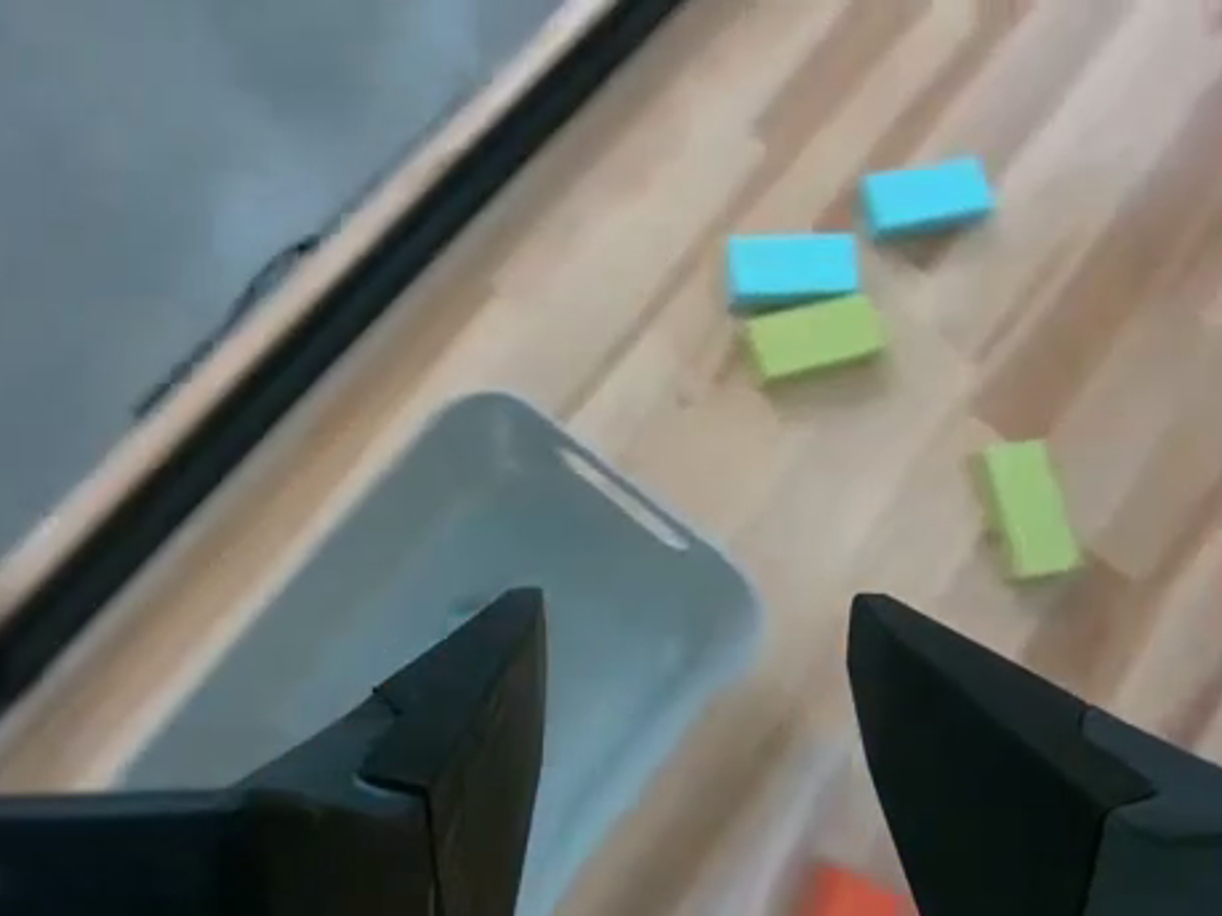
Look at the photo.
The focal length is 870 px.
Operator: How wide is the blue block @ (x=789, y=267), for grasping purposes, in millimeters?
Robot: approx. 34 millimeters
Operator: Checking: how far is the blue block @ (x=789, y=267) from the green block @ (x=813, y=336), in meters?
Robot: approx. 0.035 meters
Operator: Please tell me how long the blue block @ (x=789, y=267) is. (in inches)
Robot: approx. 2.4 inches
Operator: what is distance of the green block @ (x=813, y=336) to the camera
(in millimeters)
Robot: approx. 395 millimeters
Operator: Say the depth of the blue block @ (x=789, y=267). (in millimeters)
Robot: approx. 401 millimeters
